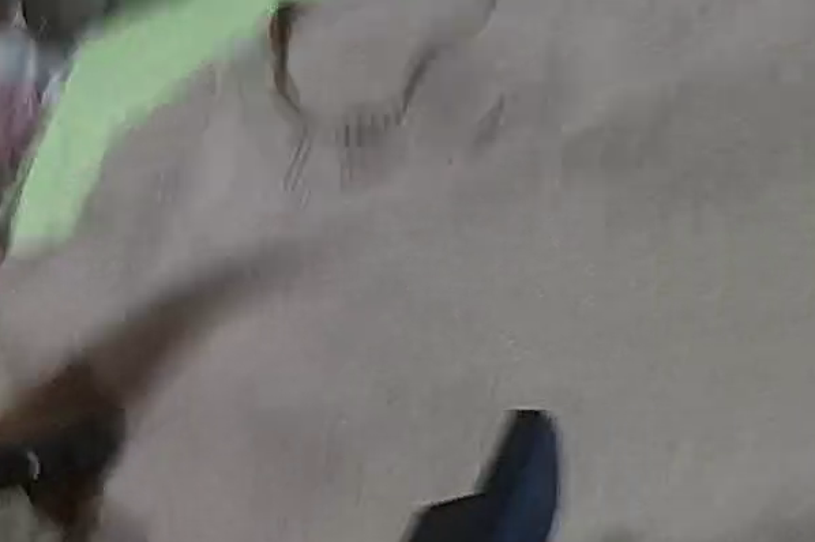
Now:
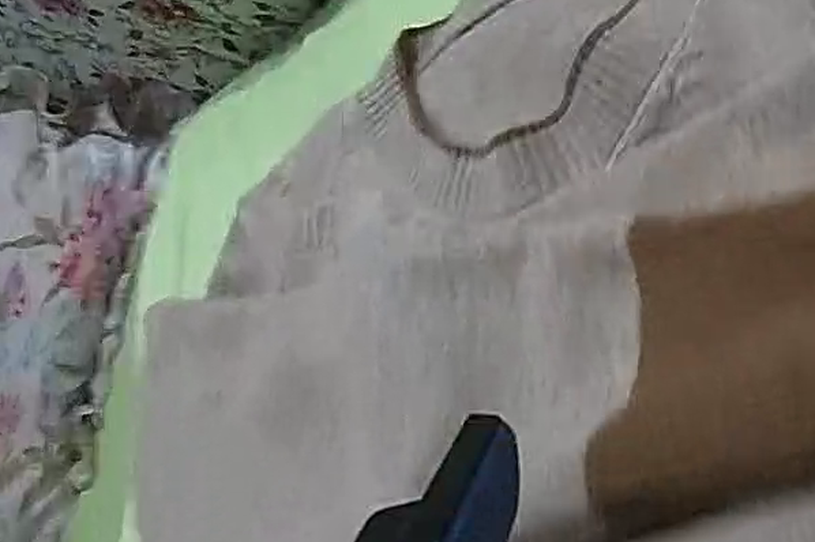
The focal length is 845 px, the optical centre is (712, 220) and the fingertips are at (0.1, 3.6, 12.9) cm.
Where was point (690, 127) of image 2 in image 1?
[511, 150]
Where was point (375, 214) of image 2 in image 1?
[225, 178]
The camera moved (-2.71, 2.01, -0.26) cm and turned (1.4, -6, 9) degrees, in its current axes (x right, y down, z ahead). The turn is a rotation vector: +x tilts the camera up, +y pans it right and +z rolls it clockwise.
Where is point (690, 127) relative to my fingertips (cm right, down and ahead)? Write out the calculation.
Same point in image 1: (511, 150)
Lens distortion: small
Without the rotation = (511, 150) rotated by (-1.4, 6, -9) degrees = (596, 197)
Disparity in x = 596 − 690 = -94 px
Pixels from centre = 596 − 712 = -116 px
Depth = (focal length × move right − pixels from centre × move ahead) / disparity = (845 × (-2.71) − (-116) × (-0.26)) / (-94) = (-2289.95 − 30.16) / (-94) = -2320.11 / (-94) = 24.7 cm
Right of the camera = (x − centre x) × depth / focal length = (690 − 712) × 24.7 / 845 = -0.6 cm
Down from the camera = (y − centre y) × depth / focal length = (127 − 220) × 24.7 / 845 = -2.7 cm
From the fingertips = (right, down, depth) − fingertips = (-0.6, -2.7, 24.7) − (0.1, 3.6, 12.9) = (-0.7, -6.3, 11.8) cm
Between the fingers? no
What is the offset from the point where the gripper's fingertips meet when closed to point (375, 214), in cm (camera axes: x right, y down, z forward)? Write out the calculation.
Same point in image 1: (225, 178)
Lens distortion: too large to triangulate
Estimated depth ≈ 32.8 cm
Right of the camera ≈ -13.9 cm
Down from the camera ≈ -0.2 cm
From the fingertips = (right, down, depth) − fingertips = (-13.9, -0.2, 32.8) − (0.1, 3.6, 12.9) = (-14.0, -3.8, 19.9) cm
Between the fingers? no
